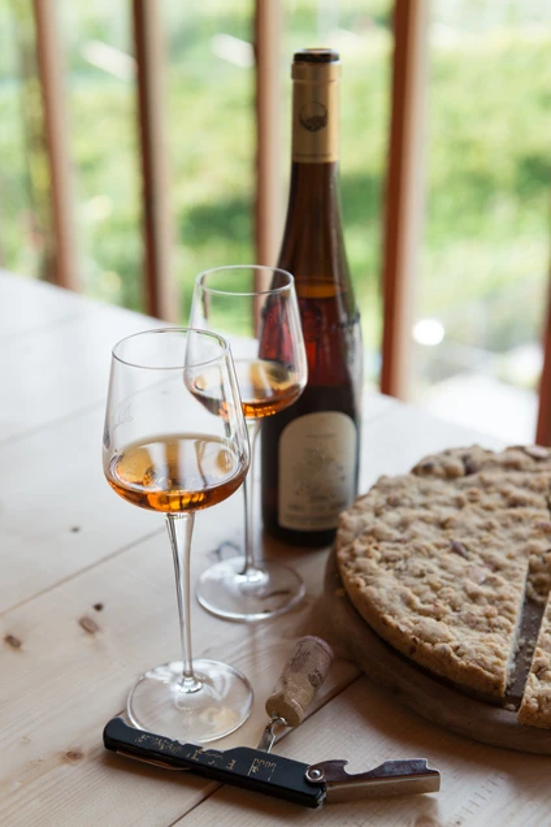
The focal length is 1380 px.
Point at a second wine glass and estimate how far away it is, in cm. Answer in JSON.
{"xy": [263, 395], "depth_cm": 79.2}
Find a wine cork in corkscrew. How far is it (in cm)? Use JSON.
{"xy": [300, 680], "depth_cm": 71.7}
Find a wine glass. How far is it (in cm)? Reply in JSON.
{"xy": [177, 488], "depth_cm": 67.0}
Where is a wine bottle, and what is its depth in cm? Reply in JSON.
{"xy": [324, 319], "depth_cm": 87.2}
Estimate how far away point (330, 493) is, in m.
0.847
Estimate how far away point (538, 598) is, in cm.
76.0
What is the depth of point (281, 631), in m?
0.786
